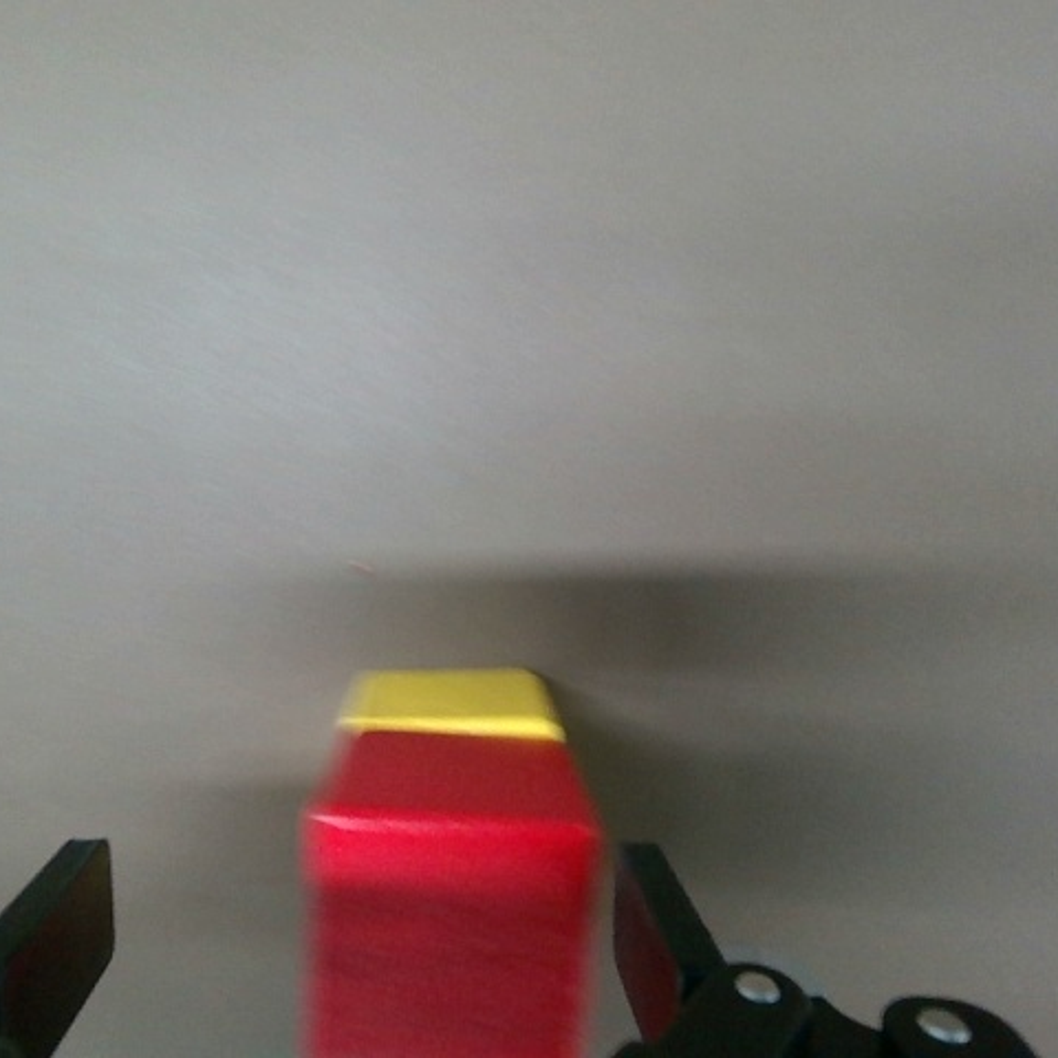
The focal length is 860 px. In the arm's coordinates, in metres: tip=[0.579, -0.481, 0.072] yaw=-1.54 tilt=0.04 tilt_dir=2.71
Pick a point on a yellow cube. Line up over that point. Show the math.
Yellow cube: pixel (450, 702)
Going straight down, the gripper lands at: (365, 861)
Error right in the picture ≈ 0.017 m
Error up in the picture ≈ 0.014 m
Picture right, in the arm's axes = (cos(yaw), sin(yaw)) = (cos(-1.54), sin(-1.54)) = (0.031, -1.000)
Picture up, in the arm's axes = (-sin(yaw), cos(yaw)) = (1.000, 0.031)
Move = error right * picture right + error up * picture up = 0.017 * (0.031, -1.000) + 0.014 * (1.000, 0.031) = (0.015, -0.017) m
Target = tip + move = (0.579, -0.481) + (0.015, -0.017) = (0.594, -0.498) m
Length of the move = sqrt(0.015^2 + (-0.017)^2) = 0.023 m
Already lined up (within 0.02 m)? 0.023 >= 0.02, so no
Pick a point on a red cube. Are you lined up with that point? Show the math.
Red cube: pixel (450, 913)
Going straight down, the gripper lands at: (365, 861)
Error right in the picture ≈ 0.016 m
Error up in the picture ≈ -0.003 m
Picture right, in the arm's axes = (cos(yaw), sin(yaw)) = (cos(-1.54), sin(-1.54)) = (0.031, -1.000)
Picture up, in the arm's axes = (-sin(yaw), cos(yaw)) = (1.000, 0.031)
Move = error right * picture right + error up * picture up = 0.016 * (0.031, -1.000) + (-0.003) * (1.000, 0.031) = (-0.003, -0.016) m
Target = tip + move = (0.579, -0.481) + (-0.003, -0.016) = (0.576, -0.497) m
Length of the move = sqrt((-0.003)^2 + (-0.016)^2) = 0.016 m
Lined up (within 0.02 m)? 0.016 < 0.02, so yes
